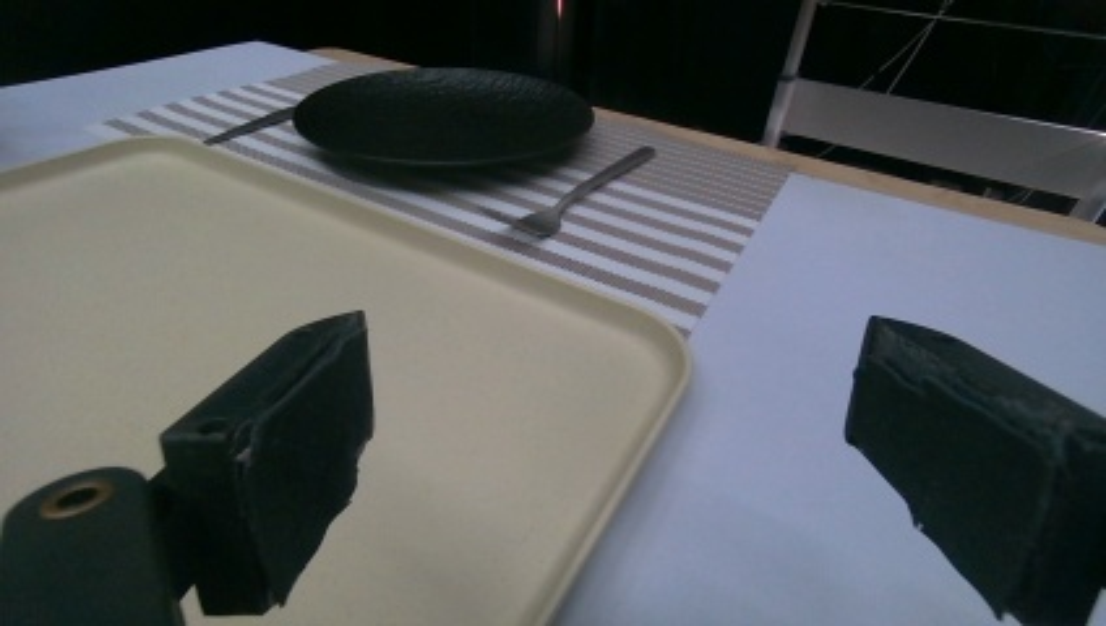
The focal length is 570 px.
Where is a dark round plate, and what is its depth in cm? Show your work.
Position in the image: (439, 118)
Endpoints: (296, 117), (593, 117)
Size in the image = 593 − 296 = 297 px
True size ≈ 20.4 cm
Distance from the camera = focal length × true size / size in the image = 570 × 20.4 / 297 = 39.2 cm
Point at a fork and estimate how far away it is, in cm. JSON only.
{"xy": [575, 196], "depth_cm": 34.6}
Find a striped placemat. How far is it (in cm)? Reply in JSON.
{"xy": [679, 228], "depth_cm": 32.7}
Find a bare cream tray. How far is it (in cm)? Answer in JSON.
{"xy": [160, 275], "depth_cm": 26.0}
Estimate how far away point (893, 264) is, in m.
0.306
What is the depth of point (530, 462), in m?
0.188
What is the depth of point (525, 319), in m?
0.248
